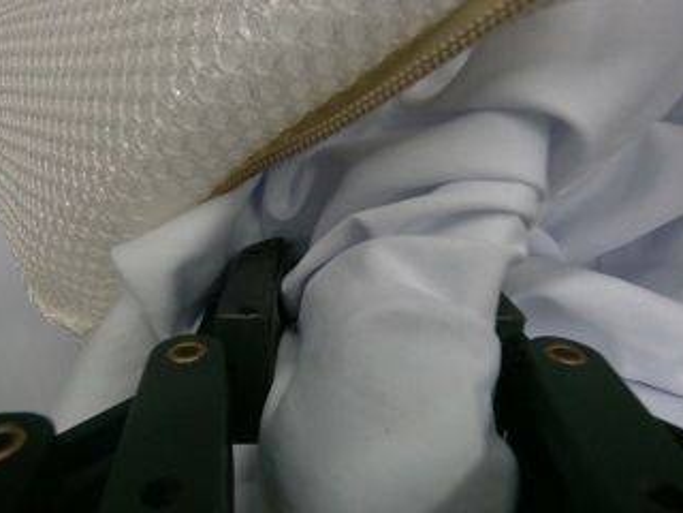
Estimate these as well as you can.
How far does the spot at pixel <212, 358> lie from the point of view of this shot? 0.07 meters
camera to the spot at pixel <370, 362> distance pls 0.06 meters
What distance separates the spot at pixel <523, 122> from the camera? 0.07 meters
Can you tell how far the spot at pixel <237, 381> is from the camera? 0.07 meters
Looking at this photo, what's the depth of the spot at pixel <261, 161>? 0.07 meters
